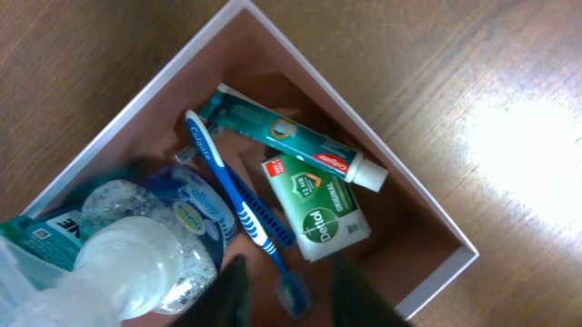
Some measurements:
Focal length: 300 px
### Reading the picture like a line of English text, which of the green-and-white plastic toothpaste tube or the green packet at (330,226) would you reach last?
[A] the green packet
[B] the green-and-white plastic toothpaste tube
A

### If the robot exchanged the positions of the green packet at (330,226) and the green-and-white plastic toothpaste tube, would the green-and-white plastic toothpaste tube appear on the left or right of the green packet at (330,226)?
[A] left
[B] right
B

